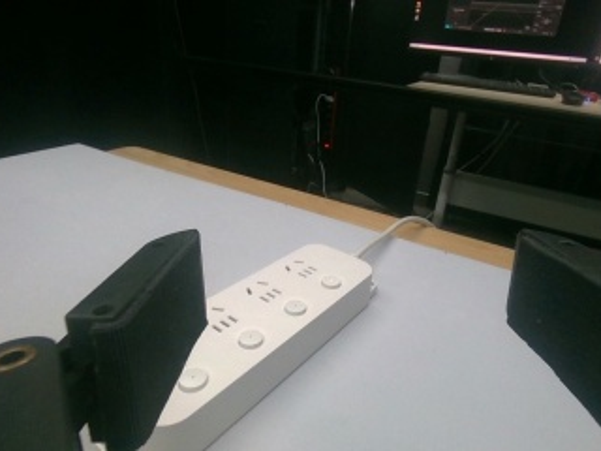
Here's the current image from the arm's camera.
What's the camera depth reading for the point at (267,326)? 25.8 cm
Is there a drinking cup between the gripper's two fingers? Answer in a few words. No, there isn't a cup.
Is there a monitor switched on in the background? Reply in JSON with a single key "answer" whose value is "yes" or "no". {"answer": "yes"}
How far into the scene is the spot at (372,124), counting from the camera? 206.7 cm
From the camera's point of view, is the spot at (318,335) or the spot at (19,256) farther away? the spot at (19,256)
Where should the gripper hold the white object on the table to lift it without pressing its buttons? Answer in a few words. By its long sides
Give me the depth of the spot at (169,158). 70.9 cm
